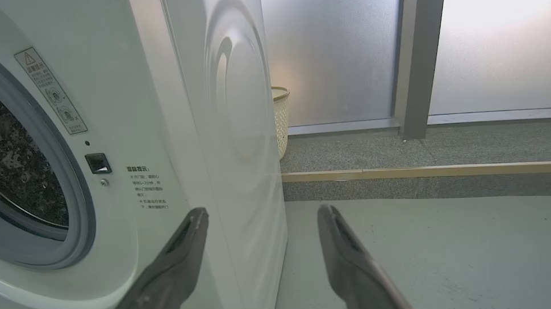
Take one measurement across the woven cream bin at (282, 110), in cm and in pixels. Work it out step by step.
Actual span ≈ 22.6 cm
Endpoints: (280, 86), (286, 147)
Span in pixels = √((286 - 280)² + (147 - 86)²) = 61 px
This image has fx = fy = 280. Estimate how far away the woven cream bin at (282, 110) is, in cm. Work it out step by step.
Depth = focal length × actual span / span in pixels = 280 × 22.6 / 61 = 103.7 cm
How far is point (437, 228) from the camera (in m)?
0.84
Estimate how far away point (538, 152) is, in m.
0.90
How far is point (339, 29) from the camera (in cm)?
103.5
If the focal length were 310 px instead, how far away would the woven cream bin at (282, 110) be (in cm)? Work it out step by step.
Depth = focal length × actual span / span in pixels = 310 × 22.6 / 61 = 114.9 cm
